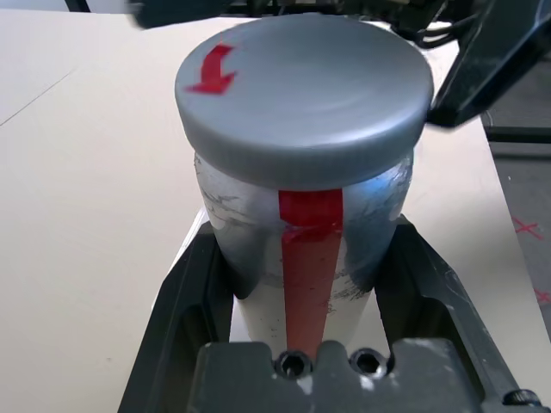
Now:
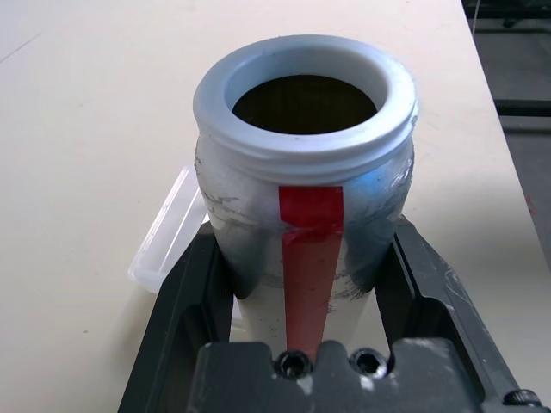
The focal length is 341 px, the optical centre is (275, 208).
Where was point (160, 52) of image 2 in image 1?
[176, 92]
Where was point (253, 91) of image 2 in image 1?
moved
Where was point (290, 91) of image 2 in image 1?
moved
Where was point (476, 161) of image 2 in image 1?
[472, 198]
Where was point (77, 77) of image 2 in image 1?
[99, 115]
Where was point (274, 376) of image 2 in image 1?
on the gripper
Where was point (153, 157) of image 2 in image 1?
[169, 192]
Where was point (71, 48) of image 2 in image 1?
[94, 88]
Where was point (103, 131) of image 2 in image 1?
[123, 167]
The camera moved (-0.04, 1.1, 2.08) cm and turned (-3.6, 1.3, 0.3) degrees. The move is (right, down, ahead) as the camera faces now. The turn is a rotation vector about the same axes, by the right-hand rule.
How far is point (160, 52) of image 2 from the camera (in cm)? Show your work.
Same point in image 1: (176, 92)
Lens distortion: small
Without the rotation = (176, 92) rotated by (3.6, -1.3, -0.3) degrees = (164, 67)
Shift in y = 67 - 52 = 15 px
Pixels from centre = 67 - 208 = -141 px
Depth = (focal length · move down - pixels from centre · move ahead) / shift = (341 · 1.1 - (-141) · 2.08) / 15 = (375.1 - (-293.28)) / 15 = 668.38 / 15 = 44.6 cm
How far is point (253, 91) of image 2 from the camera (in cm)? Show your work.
Same point in image 1: it moved, so can't triangulate
Depth ≈ 8.5 cm
